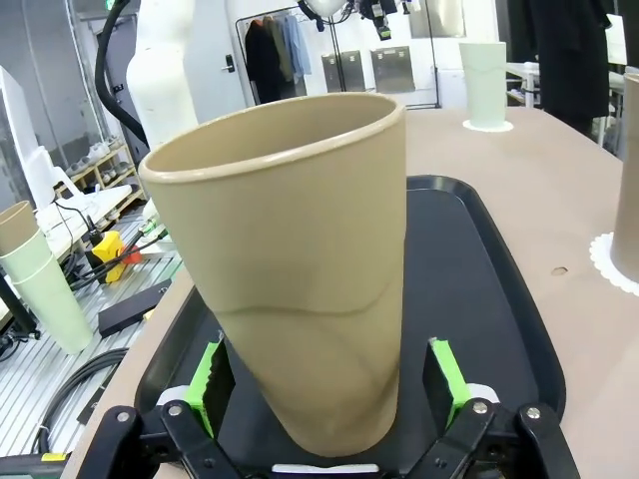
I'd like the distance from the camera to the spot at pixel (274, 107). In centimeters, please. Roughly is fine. Close to 14 centimeters.
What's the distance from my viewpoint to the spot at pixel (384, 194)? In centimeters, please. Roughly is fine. Close to 9 centimeters.
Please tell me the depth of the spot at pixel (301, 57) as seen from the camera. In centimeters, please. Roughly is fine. Maybe 341 centimeters.
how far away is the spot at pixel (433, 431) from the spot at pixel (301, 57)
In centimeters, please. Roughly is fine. Looks like 386 centimeters.
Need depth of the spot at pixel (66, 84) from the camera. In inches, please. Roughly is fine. The camera is 98 inches from the spot at pixel (66, 84).
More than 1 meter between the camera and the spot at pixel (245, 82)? yep
